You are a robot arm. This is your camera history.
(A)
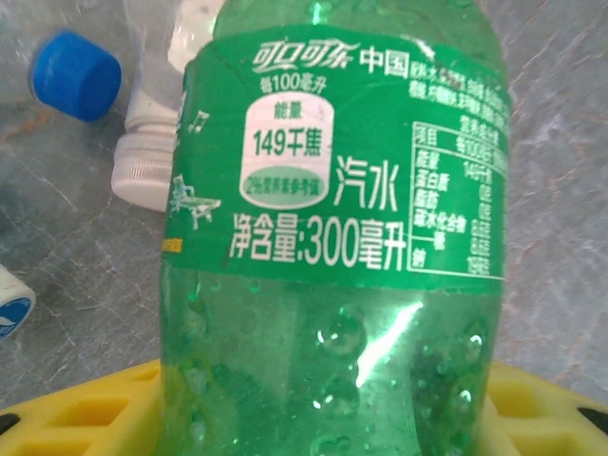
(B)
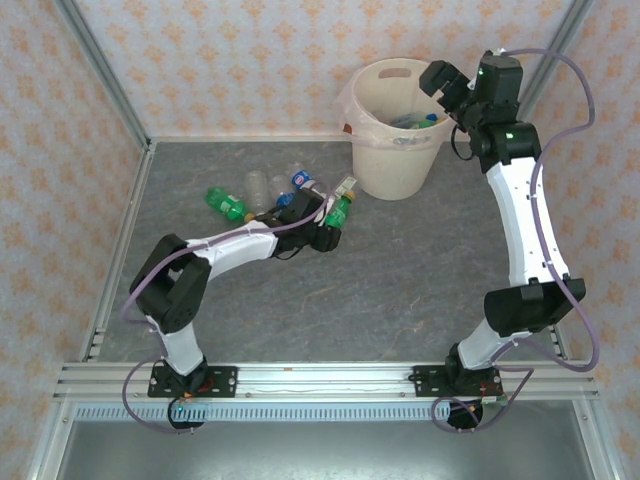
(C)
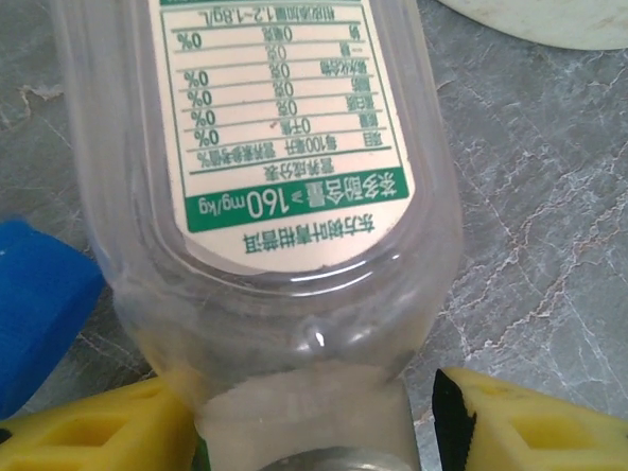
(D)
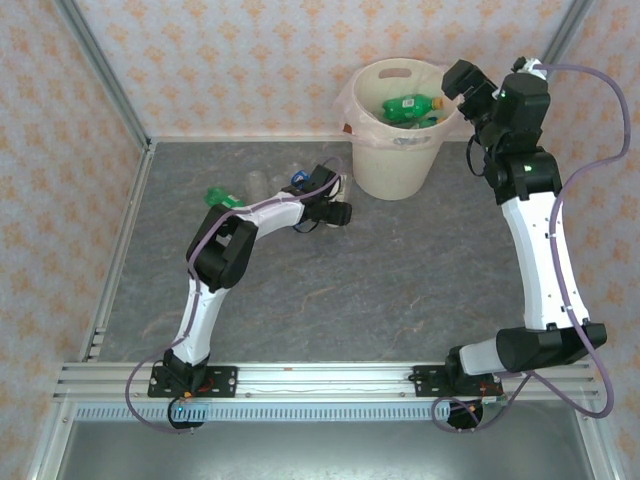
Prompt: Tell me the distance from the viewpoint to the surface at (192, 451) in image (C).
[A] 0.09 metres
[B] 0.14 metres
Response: [A] 0.09 metres

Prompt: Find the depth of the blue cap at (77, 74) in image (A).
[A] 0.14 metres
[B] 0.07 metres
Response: [A] 0.14 metres

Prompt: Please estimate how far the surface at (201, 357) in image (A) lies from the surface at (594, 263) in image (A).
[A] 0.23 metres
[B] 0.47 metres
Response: [A] 0.23 metres

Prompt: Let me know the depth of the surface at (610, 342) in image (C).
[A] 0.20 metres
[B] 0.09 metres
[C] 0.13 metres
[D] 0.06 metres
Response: [C] 0.13 metres

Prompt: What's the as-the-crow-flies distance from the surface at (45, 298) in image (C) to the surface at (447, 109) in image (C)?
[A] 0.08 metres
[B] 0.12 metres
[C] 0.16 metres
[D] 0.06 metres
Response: [B] 0.12 metres

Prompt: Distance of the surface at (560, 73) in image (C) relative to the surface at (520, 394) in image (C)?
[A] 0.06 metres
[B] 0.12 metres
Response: [B] 0.12 metres

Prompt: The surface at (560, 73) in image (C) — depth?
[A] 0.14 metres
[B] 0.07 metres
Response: [A] 0.14 metres

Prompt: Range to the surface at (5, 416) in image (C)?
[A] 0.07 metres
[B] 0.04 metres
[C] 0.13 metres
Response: [A] 0.07 metres

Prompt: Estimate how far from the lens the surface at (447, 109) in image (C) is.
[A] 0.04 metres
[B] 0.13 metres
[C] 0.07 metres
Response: [B] 0.13 metres

